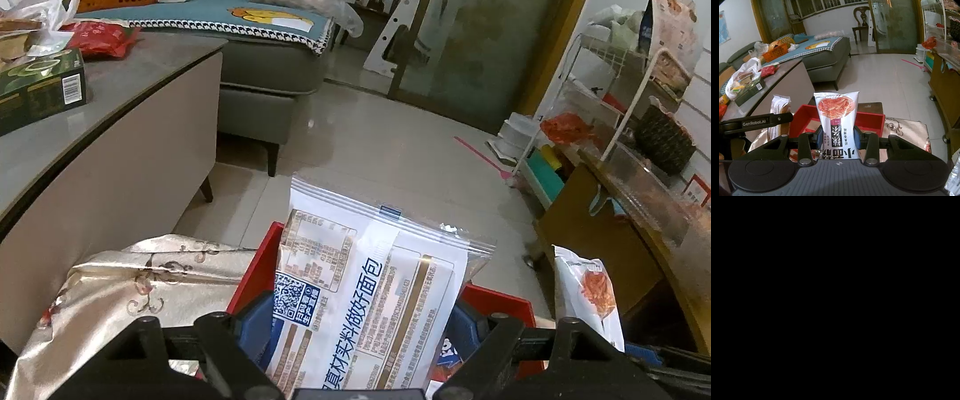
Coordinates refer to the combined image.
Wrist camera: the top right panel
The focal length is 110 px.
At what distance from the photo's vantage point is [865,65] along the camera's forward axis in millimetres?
1301

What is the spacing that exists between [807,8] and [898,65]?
2.955 metres

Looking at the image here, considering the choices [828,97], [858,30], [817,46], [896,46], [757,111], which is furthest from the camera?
[858,30]

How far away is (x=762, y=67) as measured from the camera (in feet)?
2.197

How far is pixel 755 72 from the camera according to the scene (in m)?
0.600

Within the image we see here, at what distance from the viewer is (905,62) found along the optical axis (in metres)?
1.179

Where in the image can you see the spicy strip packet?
(838,119)

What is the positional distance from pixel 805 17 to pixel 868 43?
6.779 feet

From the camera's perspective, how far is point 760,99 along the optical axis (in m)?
0.414

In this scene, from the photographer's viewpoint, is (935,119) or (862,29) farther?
(862,29)

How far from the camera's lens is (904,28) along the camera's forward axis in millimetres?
1176

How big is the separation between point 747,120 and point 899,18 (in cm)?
186.7

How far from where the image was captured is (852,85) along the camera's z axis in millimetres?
1038

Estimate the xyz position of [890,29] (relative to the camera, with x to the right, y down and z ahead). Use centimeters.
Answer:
(75.5, -108.4, 128.9)

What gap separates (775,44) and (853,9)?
2.236 metres

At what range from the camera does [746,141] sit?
1.088 feet

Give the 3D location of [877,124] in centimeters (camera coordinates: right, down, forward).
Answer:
(11.1, 6.5, 30.9)

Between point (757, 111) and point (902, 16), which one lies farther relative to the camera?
point (902, 16)
